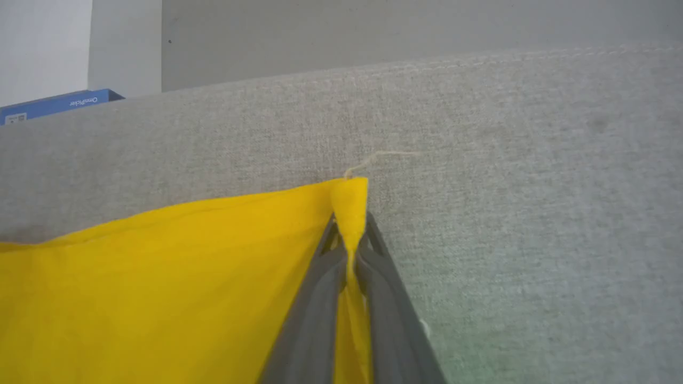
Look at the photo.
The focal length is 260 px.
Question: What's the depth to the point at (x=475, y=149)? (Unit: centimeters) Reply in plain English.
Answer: The point at (x=475, y=149) is at a depth of 12.1 centimetres.

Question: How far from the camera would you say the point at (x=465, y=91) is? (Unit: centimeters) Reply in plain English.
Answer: The camera is separated from the point at (x=465, y=91) by 12.4 centimetres.

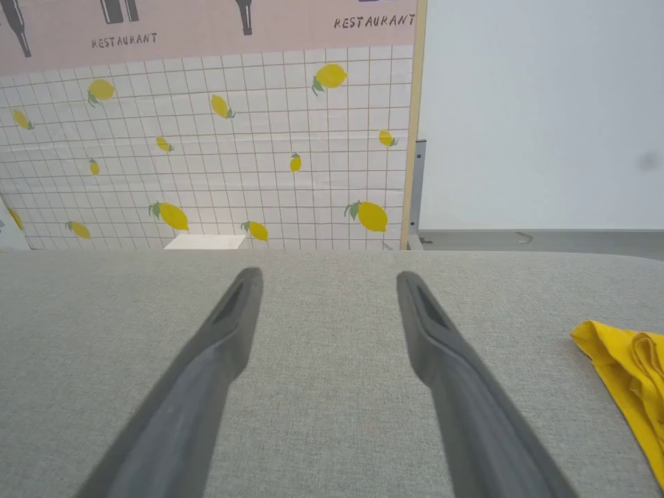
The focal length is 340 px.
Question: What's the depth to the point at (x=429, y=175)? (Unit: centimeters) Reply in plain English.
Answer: The point at (x=429, y=175) is at a depth of 107.3 centimetres.

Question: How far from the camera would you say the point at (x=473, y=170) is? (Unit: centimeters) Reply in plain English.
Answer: The camera is separated from the point at (x=473, y=170) by 105.6 centimetres.

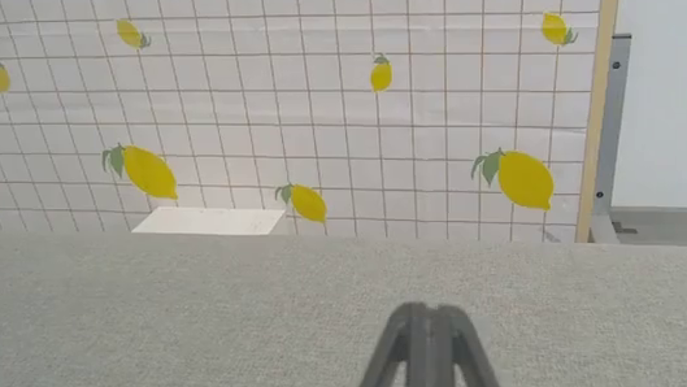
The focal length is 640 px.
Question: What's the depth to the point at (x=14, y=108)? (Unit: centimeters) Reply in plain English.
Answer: The point at (x=14, y=108) is at a depth of 108.1 centimetres.

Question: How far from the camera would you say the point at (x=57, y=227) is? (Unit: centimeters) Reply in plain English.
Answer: The camera is separated from the point at (x=57, y=227) by 115.9 centimetres.

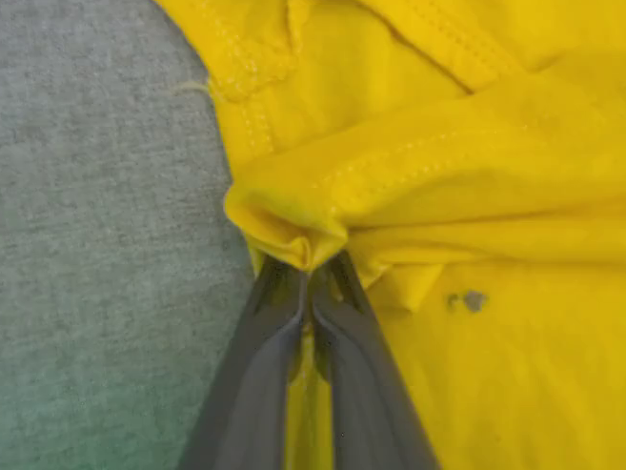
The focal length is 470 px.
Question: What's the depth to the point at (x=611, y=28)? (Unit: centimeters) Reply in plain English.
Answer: The point at (x=611, y=28) is at a depth of 14.5 centimetres.

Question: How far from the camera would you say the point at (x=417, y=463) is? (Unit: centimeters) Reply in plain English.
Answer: The camera is separated from the point at (x=417, y=463) by 6.0 centimetres.

